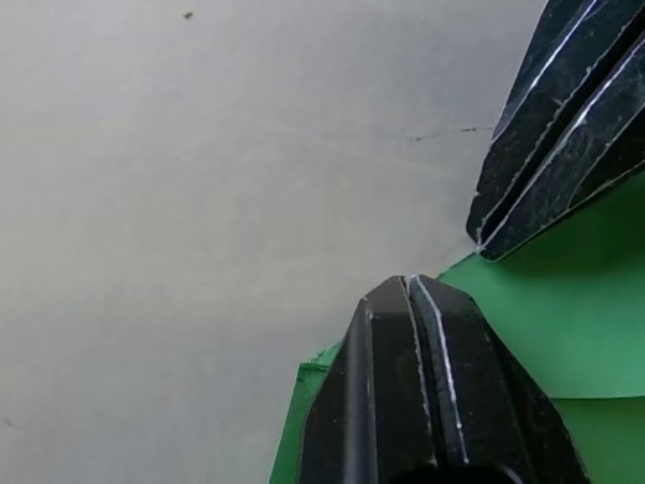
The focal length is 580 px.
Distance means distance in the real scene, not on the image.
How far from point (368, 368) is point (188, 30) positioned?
0.110 m

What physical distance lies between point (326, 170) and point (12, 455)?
3.04 inches

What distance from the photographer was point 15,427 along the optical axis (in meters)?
0.102

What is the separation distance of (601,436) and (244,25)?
0.120 m

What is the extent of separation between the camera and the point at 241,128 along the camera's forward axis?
129mm

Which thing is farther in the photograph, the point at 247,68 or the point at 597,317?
the point at 247,68

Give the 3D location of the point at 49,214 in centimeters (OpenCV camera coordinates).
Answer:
(-5.6, -0.6, 12.3)

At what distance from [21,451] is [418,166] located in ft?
0.295

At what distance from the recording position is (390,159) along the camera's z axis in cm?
12.1

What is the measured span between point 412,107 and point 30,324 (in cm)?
8.9

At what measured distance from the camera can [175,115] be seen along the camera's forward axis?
13.3cm

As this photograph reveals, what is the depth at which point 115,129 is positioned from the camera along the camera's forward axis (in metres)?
0.133

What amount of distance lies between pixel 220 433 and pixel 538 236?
68 millimetres

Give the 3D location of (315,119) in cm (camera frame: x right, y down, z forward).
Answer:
(-0.1, -2.7, 12.8)

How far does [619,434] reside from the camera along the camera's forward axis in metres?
0.084

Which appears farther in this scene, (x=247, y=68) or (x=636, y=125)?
(x=247, y=68)

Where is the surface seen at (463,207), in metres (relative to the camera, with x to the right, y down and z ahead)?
(0.028, -0.007, 0.115)

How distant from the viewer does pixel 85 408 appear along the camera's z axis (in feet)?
0.336

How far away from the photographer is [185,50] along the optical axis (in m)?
0.143

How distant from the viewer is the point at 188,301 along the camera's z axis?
11.0 cm

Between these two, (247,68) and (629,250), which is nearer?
(629,250)
